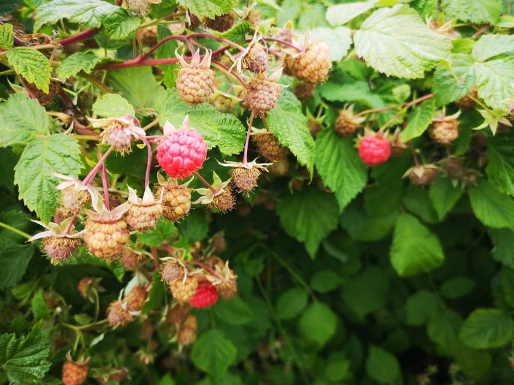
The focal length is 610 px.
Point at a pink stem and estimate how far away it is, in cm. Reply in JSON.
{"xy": [248, 140], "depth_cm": 25.9}
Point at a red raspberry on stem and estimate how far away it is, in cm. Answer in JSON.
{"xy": [181, 150], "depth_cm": 22.0}
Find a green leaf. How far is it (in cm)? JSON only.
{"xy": [400, 43], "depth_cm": 28.9}
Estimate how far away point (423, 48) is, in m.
0.283
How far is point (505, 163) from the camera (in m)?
0.311
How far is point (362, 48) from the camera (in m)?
0.294
